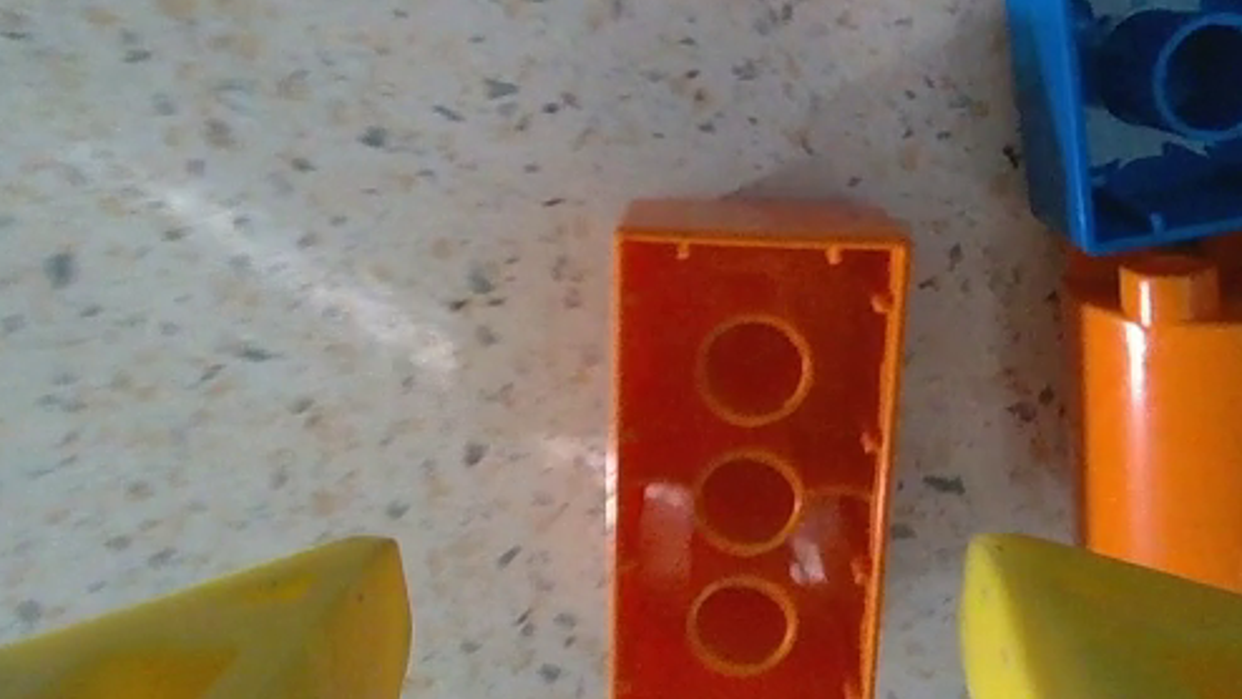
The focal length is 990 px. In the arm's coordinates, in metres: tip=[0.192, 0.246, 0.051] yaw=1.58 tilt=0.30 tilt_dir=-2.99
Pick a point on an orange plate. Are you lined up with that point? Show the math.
Orange plate: pixel (760, 310)
Spot straight below the gripper: (689, 486)
Error right in the image: about 0.008 m
Error up in the image: about 0.022 m
Image right, in the arm's axes = (cos(yaw), sin(yaw)) = (cos(1.58), sin(1.58)) = (-0.009, 1.000)
Image up, in the arm's axes = (-sin(yaw), cos(yaw)) = (-1.000, -0.009)
Move = error right * image right + error up * image up = 0.008 * (-0.009, 1.000) + 0.022 * (-1.000, -0.009) = (-0.022, 0.008) m
New position = tip + move = (0.192, 0.246) + (-0.022, 0.008) = (0.170, 0.254) m
Distance to move = sqrt((-0.022)^2 + 0.008^2) = 0.023 m
Lined up (within 0.02 m)? 0.023 >= 0.02, so no
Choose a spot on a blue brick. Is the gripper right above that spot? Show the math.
Blue brick: pixel (1198, 66)
Spot straight below the gripper: (689, 486)
Error right in the image: about 0.055 m
Error up in the image: about 0.048 m
Image right, in the arm's axes = (cos(yaw), sin(yaw)) = (cos(1.58), sin(1.58)) = (-0.009, 1.000)
Image up, in the arm's axes = (-sin(yaw), cos(yaw)) = (-1.000, -0.009)
Move = error right * image right + error up * image up = 0.055 * (-0.009, 1.000) + 0.048 * (-1.000, -0.009) = (-0.048, 0.055) m
New position = tip + move = (0.192, 0.246) + (-0.048, 0.055) = (0.144, 0.301) m
Distance to move = sqrt((-0.048)^2 + 0.055^2) = 0.073 m
Lined up (within 0.02 m)? 0.073 >= 0.02, so no
